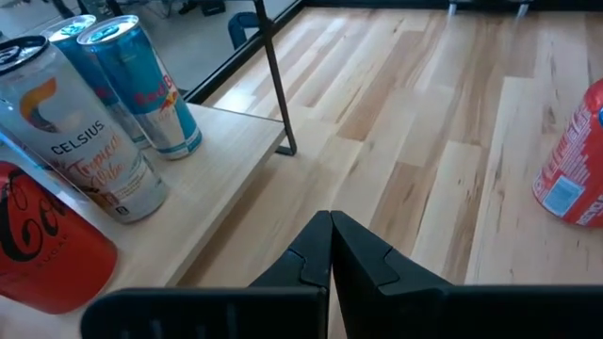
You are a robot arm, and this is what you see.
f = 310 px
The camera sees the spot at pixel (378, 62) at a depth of 48.2 cm.
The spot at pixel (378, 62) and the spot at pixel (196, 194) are 34.9 cm apart.
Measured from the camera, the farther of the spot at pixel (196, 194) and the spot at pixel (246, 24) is the spot at pixel (246, 24).
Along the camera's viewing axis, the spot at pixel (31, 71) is 18.1 cm out.
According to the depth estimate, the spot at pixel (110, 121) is 23.4 cm from the camera.
